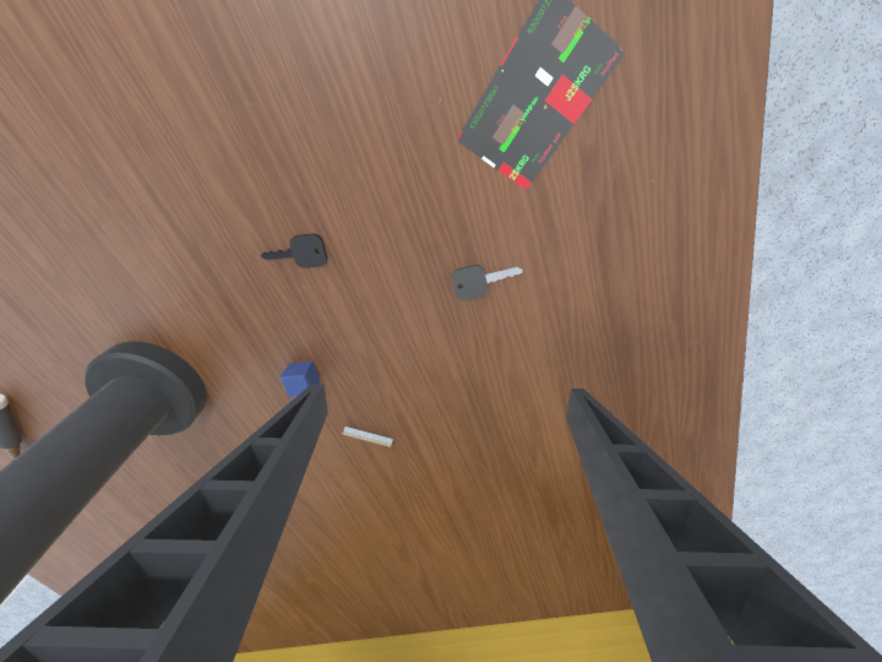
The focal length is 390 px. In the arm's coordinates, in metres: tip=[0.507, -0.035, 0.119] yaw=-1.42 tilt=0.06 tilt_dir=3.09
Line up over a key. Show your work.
Key: at (478, 280)
Going straight down, the gripper lands at: (451, 248)
Error right in the image: about 0.020 m
Error up in the image: about -0.022 m
Image right, in the arm's axes = (cos(yaw), sin(yaw)) = (cos(-1.42), sin(-1.42)) = (0.150, -0.989)
Image up, in the arm's axes = (-sin(yaw), cos(yaw)) = (0.989, 0.150)
Move = error right * image right + error up * image up = 0.020 * (0.150, -0.989) + (-0.022) * (0.989, 0.150) = (-0.019, -0.023) m
New position = tip + move = (0.507, -0.035) + (-0.019, -0.023) = (0.488, -0.058) m
Length of the move = sqrt((-0.019)^2 + (-0.023)^2) = 0.030 m
Lined up already (within 0.02 m)? 0.030 >= 0.02, so no
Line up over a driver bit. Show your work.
Driver bit: at (368, 435)
Going straight down, the gripper lands at: (451, 248)
Error right in the image: about -0.073 m
Error up in the image: about -0.177 m
Image right, in the arm's axes = (cos(yaw), sin(yaw)) = (cos(-1.42), sin(-1.42)) = (0.150, -0.989)
Image up, in the arm's axes = (-sin(yaw), cos(yaw)) = (0.989, 0.150)
Move = error right * image right + error up * image up = -0.073 * (0.150, -0.989) + (-0.177) * (0.989, 0.150) = (-0.186, 0.046) m
New position = tip + move = (0.507, -0.035) + (-0.186, 0.046) = (0.321, 0.011) m
Length of the move = sqrt((-0.186)^2 + 0.046^2) = 0.192 m
Lined up already (within 0.02 m)? 0.192 >= 0.02, so no
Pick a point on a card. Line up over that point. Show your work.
Card: at (540, 90)
Going straight down, the gripper lands at: (451, 248)
Error right in the image: about 0.049 m
Error up in the image: about 0.094 m
Image right, in the arm's axes = (cos(yaw), sin(yaw)) = (cos(-1.42), sin(-1.42)) = (0.150, -0.989)
Image up, in the arm's axes = (-sin(yaw), cos(yaw)) = (0.989, 0.150)
Move = error right * image right + error up * image up = 0.049 * (0.150, -0.989) + 0.094 * (0.989, 0.150) = (0.100, -0.034) m
New position = tip + move = (0.507, -0.035) + (0.100, -0.034) = (0.607, -0.069) m
Length of the move = sqrt(0.100^2 + (-0.034)^2) = 0.106 m
Lined up already (within 0.02 m)? 0.106 >= 0.02, so no
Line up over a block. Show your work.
Block: at (299, 378)
Going straight down, the gripper lands at: (451, 248)
Error right in the image: about -0.118 m
Error up in the image: about -0.101 m
Image right, in the arm's axes = (cos(yaw), sin(yaw)) = (cos(-1.42), sin(-1.42)) = (0.150, -0.989)
Image up, in the arm's axes = (-sin(yaw), cos(yaw)) = (0.989, 0.150)
Move = error right * image right + error up * image up = -0.118 * (0.150, -0.989) + (-0.101) * (0.989, 0.150) = (-0.118, 0.102) m
New position = tip + move = (0.507, -0.035) + (-0.118, 0.102) = (0.389, 0.067) m
Length of the move = sqrt((-0.118)^2 + 0.102^2) = 0.156 m
Lined up already (within 0.02 m)? 0.156 >= 0.02, so no
